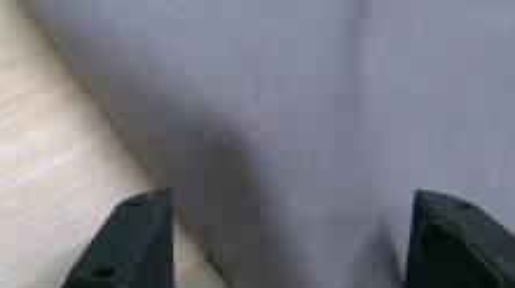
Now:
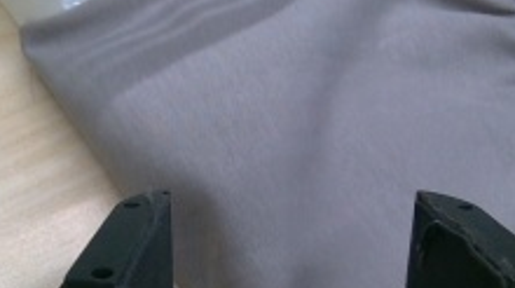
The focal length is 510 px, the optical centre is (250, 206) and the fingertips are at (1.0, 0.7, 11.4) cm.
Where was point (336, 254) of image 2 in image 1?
[384, 201]
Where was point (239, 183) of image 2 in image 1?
[274, 119]
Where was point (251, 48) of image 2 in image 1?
out of view
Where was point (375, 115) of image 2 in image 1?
[413, 45]
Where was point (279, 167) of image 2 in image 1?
[319, 100]
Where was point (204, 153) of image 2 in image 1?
[229, 86]
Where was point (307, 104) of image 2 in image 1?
[343, 28]
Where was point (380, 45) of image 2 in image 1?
out of view
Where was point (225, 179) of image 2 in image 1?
[257, 114]
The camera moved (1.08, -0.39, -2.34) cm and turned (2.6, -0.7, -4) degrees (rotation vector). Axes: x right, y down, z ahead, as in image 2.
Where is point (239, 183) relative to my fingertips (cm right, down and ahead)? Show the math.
Match in image 1: (274, 119)
Lens distortion: small
With the camera's turn undone = (274, 119) rotated by (-2.6, 0.7, 4) degrees = (285, 145)
Disparity in x = 285 − 239 = 46 px
Pixels from centre = 285 − 250 = 35 px
Depth = (focal length × move right − pixels from centre × move ahead) ÷ disparity = (510 × 1.08 − 35 × (-2.34)) ÷ 46 = (550.8 − (-81.9)) ÷ 46 = 632.7 ÷ 46 = 13.8 cm
Right of the camera = (x − centre x) × depth ÷ focal length = (239 − 250) × 13.8 ÷ 510 = -0.3 cm
Down from the camera = (y − centre y) × depth ÷ focal length = (183 − 206) × 13.8 ÷ 510 = -0.6 cm
Offset = (right, down, depth) − fingertips = (-0.3, -0.6, 13.8) − (1.0, 0.7, 11.4) = (-1.3, -1.3, 2.4) cm
Is that point where the fingertips would close? no
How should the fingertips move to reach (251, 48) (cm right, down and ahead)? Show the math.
Match in image 1: out of view, so can't triangulate
Depth by eye ≈ 16.7 cm
Right of the camera = (x − centre x) × depth ÷ focal length = (251 − 250) × 16.7 ÷ 510 = 0.0 cm
Down from the camera = (y − centre y) × depth ÷ focal length = (48 − 206) × 16.7 ÷ 510 = -5.2 cm
Offset = (right, down, depth) − fingertips = (0.0, -5.2, 16.7) − (1.0, 0.7, 11.4) = (-1.0, -5.9, 5.3) cm
Is that point where the fingertips would close? no
